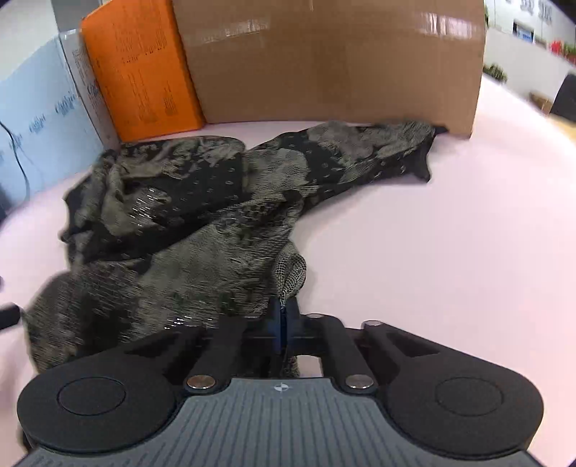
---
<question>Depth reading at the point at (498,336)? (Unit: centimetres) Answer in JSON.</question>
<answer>{"result_cm": 13.2}</answer>
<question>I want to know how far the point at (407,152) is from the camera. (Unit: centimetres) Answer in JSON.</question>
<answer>{"result_cm": 26.7}</answer>
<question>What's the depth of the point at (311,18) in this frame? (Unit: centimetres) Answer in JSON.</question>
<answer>{"result_cm": 26.4}</answer>
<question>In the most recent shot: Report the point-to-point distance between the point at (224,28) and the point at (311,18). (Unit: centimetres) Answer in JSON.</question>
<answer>{"result_cm": 12.8}</answer>
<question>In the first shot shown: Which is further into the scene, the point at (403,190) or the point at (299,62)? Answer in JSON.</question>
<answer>{"result": "point at (299,62)"}</answer>
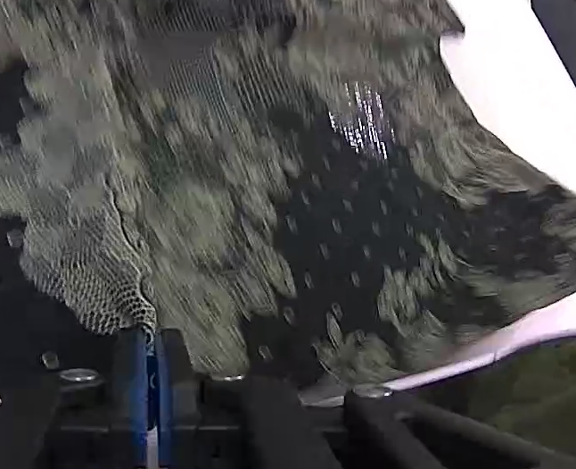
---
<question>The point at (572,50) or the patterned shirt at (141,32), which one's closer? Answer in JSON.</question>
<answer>{"result": "patterned shirt at (141,32)"}</answer>
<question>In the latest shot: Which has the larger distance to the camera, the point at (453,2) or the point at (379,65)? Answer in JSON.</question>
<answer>{"result": "point at (453,2)"}</answer>
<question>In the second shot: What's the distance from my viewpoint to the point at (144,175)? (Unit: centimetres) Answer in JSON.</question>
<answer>{"result_cm": 26.2}</answer>
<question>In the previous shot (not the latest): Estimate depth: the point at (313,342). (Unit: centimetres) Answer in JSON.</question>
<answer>{"result_cm": 9.2}</answer>
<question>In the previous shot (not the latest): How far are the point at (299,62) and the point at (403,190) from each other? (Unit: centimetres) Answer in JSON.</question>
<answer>{"result_cm": 23.4}</answer>
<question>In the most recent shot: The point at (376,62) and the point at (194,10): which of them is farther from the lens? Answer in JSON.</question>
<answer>{"result": "point at (376,62)"}</answer>
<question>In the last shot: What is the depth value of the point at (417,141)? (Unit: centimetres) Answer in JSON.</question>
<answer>{"result_cm": 43.9}</answer>
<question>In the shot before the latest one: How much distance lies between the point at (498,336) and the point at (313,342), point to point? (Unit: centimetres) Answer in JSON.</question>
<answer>{"result_cm": 14.6}</answer>
